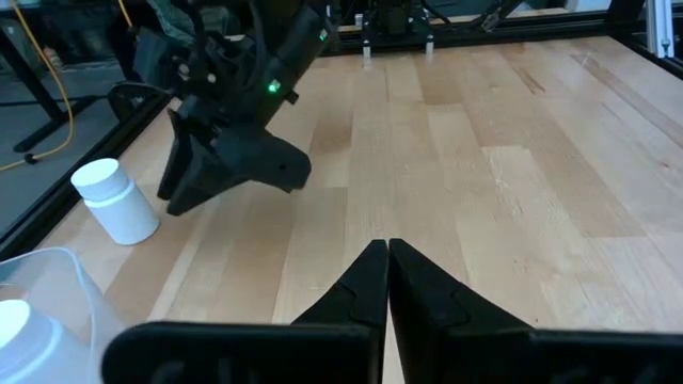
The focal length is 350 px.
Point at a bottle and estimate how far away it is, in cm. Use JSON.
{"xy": [114, 201], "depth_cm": 28.3}
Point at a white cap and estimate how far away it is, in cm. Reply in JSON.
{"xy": [100, 180], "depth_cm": 27.2}
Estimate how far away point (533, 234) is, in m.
0.274
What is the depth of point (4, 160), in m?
2.020
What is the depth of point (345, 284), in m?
0.073
